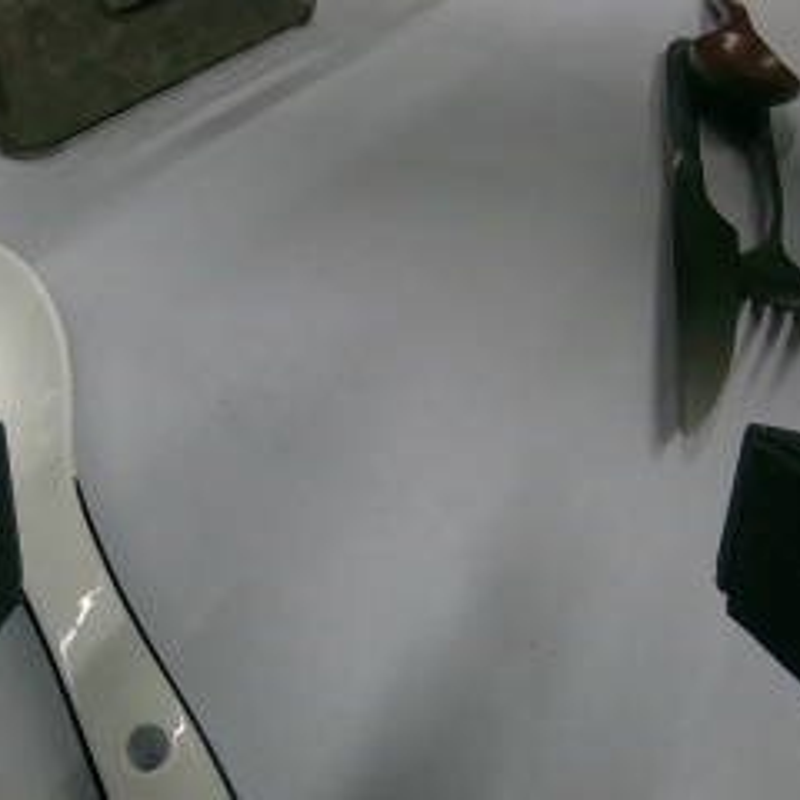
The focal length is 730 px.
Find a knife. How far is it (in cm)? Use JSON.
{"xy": [701, 235], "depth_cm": 21.4}
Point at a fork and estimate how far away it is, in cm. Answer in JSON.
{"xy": [778, 285], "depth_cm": 20.4}
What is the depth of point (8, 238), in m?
0.191
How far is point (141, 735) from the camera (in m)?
0.109
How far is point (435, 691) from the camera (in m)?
0.128
